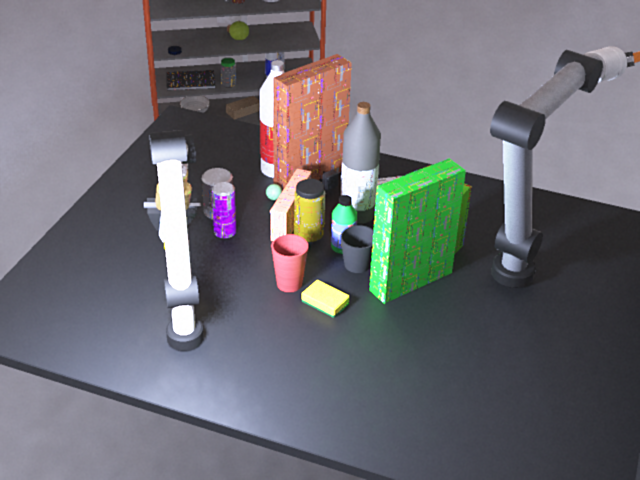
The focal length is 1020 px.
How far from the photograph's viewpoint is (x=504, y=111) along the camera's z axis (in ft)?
6.490

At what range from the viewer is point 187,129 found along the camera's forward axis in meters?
2.822

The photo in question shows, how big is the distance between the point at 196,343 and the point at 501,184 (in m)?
0.962

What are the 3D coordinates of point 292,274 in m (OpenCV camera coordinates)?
(-0.061, 0.077, 2.260)

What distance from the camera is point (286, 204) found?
2.406 metres

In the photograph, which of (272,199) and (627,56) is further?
(272,199)

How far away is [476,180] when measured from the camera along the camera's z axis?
8.733 ft

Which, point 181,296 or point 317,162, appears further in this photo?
point 317,162

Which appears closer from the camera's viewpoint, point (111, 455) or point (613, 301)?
point (613, 301)

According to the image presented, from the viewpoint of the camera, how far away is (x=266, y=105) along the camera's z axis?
8.282ft

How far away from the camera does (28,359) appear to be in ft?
6.941

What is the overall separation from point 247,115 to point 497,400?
2439mm

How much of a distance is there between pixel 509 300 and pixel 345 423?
52.9cm

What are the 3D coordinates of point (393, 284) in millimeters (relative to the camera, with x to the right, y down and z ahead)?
(163, 99, 2257)

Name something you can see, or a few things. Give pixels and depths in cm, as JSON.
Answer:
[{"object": "can", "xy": [224, 209], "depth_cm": 238.8}, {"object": "bottle", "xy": [361, 163], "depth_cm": 239.4}]

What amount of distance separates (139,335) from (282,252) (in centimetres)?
37.0

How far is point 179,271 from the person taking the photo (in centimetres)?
204.1

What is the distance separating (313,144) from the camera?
255.1cm
